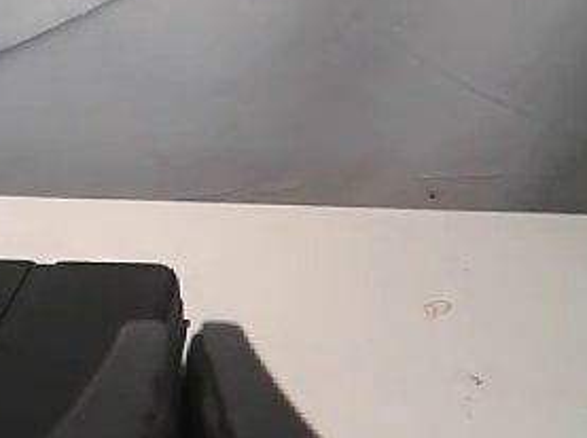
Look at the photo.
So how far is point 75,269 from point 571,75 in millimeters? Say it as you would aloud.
Five hundred eighty-one millimetres

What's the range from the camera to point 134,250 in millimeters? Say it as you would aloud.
Six hundred fifty millimetres

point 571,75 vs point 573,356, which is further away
Point 571,75

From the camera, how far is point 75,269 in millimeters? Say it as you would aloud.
Five hundred seven millimetres

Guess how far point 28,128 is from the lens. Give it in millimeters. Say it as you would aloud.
Nine hundred sixty millimetres

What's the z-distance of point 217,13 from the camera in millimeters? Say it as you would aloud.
Nine hundred thirteen millimetres

